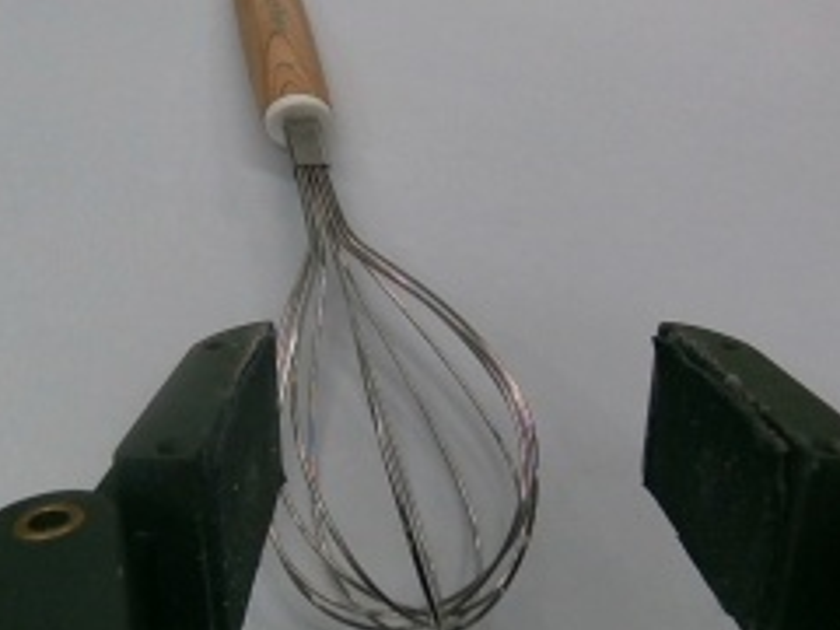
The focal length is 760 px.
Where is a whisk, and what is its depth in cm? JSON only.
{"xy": [453, 428], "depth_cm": 18.3}
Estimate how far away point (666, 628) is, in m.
0.16
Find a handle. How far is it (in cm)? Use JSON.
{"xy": [285, 75], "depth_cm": 22.0}
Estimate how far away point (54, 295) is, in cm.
20.1
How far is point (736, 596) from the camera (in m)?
0.08
